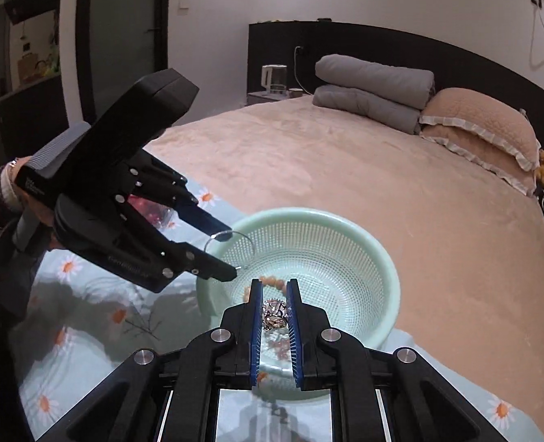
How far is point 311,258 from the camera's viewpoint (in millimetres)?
346

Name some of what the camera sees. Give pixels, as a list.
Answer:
- small openwork silver charm (275, 313)

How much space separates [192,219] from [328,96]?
1257 mm

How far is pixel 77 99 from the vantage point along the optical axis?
3.778 feet

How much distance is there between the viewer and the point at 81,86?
1123 mm

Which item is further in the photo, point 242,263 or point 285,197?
point 285,197

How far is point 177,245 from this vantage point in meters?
0.161

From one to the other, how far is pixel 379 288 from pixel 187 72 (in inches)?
81.41

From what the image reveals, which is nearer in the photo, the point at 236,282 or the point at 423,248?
the point at 236,282

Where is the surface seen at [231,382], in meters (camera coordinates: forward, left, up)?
(0.062, 0.012, -0.047)

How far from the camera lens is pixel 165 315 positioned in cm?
27.6

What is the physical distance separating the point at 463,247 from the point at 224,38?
7.402ft

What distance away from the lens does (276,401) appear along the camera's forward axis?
205 mm

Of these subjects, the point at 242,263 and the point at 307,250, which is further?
the point at 307,250

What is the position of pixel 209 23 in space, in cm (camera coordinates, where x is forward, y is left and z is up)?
(154.2, 51.1, 163.4)

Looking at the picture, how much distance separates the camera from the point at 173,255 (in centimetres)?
15.4

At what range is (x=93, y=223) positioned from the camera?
11.2 cm

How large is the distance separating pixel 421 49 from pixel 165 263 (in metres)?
1.692
